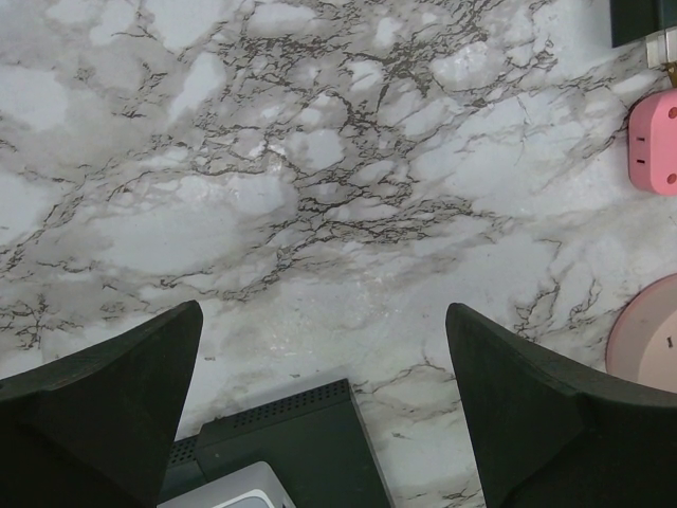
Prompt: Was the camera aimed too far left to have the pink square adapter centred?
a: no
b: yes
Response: b

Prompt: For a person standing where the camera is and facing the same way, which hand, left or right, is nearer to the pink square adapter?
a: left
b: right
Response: b

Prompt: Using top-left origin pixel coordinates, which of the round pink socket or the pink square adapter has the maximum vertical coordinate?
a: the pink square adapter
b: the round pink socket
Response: b

